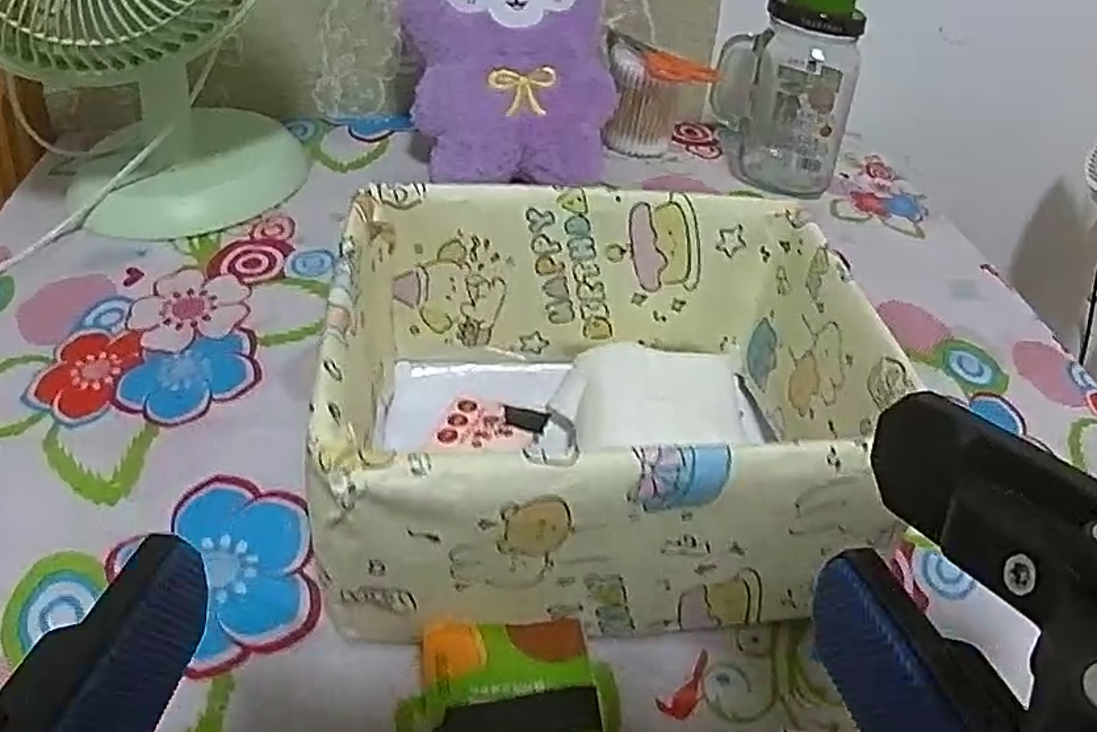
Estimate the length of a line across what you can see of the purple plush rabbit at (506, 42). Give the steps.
Actual size: about 12.5 cm
Endpoints: (419, 52), (602, 32)
Size in the image = sqrt((602 - 419)^2 + (52 - 32)^2) = 184 px
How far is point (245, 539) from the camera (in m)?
0.296
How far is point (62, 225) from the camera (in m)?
0.462
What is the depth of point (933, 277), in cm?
48.9
